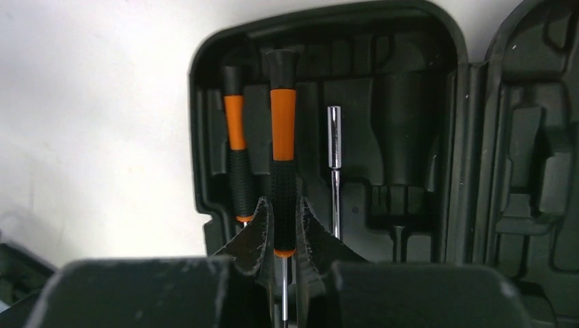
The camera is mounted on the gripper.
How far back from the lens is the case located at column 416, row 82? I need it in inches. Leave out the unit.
5.9
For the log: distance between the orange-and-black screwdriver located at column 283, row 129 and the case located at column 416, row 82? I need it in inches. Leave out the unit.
3.0
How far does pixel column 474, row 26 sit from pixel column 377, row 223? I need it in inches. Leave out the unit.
4.5
